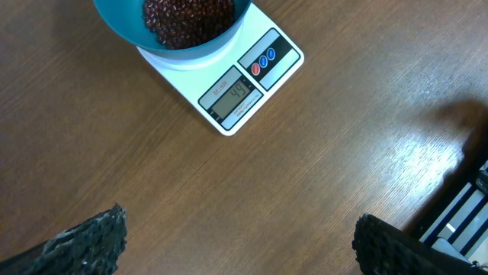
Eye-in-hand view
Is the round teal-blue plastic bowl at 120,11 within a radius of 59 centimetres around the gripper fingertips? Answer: Yes
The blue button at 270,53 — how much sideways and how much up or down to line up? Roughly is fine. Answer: 3 centimetres right, then 3 centimetres up
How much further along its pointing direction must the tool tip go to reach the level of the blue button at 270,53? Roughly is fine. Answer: 27 centimetres
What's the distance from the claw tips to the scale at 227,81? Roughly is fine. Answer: 25 centimetres
